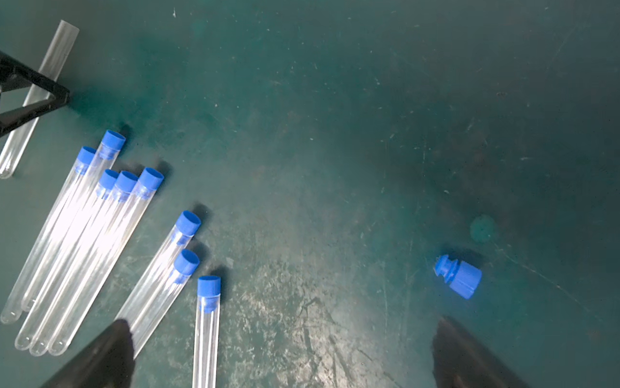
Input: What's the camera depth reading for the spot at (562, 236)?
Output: 18.9 centimetres
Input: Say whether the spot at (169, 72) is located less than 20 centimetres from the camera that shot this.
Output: no
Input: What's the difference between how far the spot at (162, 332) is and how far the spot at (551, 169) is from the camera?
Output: 5.1 centimetres
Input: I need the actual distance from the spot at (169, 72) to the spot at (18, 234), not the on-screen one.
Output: 20.4 centimetres
